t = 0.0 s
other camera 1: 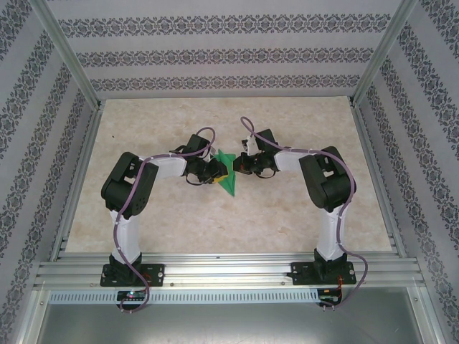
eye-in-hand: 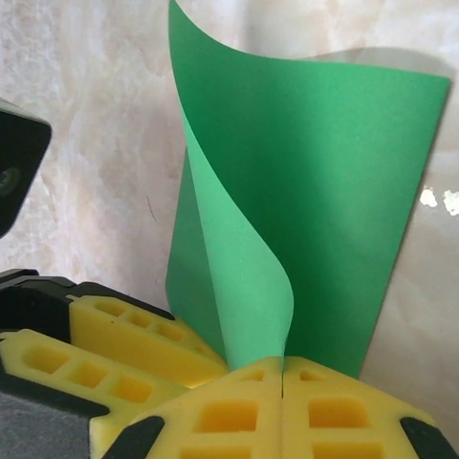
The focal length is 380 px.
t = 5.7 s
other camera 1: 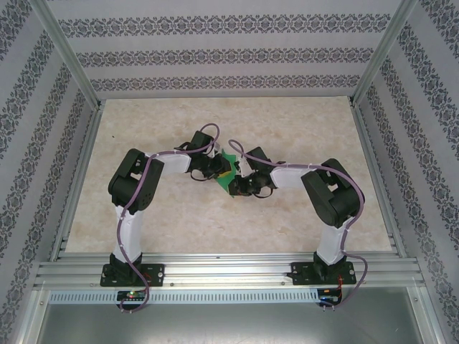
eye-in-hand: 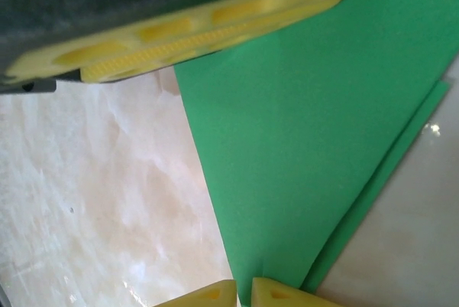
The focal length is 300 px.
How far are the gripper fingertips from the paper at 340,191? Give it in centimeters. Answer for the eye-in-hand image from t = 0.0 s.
approximately 5 cm

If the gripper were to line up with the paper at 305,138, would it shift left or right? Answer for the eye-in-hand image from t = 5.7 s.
right

